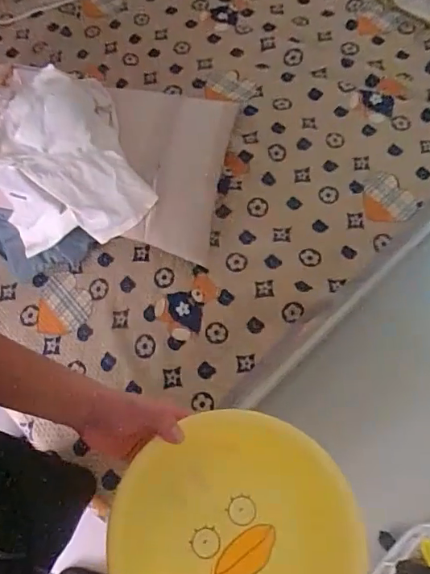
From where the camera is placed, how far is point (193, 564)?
472 mm

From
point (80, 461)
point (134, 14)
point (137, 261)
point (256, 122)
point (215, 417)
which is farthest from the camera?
point (134, 14)

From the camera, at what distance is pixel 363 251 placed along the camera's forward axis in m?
1.279

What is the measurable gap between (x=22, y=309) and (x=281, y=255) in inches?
26.31

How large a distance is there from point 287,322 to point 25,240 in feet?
2.175

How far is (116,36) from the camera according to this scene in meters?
1.523

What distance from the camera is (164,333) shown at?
114.9cm

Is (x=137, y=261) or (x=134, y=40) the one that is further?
(x=134, y=40)

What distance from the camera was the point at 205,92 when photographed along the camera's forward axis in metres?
1.463

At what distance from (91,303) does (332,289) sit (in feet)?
1.964

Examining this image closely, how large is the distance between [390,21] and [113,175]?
1134 millimetres

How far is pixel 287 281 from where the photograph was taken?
47.96 inches

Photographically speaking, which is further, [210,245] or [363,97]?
[363,97]

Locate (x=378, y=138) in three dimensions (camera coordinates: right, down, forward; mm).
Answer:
(461, -416, 1450)

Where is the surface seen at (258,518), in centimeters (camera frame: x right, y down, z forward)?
(4.6, 24.4, 49.3)

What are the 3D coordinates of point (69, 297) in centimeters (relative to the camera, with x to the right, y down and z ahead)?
(-36.3, 2.8, 117.0)

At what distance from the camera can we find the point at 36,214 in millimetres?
1091

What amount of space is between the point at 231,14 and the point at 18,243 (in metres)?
1.004

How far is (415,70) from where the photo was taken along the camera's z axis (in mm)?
1529

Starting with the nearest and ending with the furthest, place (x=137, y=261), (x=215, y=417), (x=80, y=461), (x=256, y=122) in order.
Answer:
(x=215, y=417) < (x=80, y=461) < (x=137, y=261) < (x=256, y=122)

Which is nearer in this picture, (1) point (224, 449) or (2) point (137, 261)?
(1) point (224, 449)

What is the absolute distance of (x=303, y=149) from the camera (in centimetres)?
141.0

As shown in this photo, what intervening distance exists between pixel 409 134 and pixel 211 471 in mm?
1255
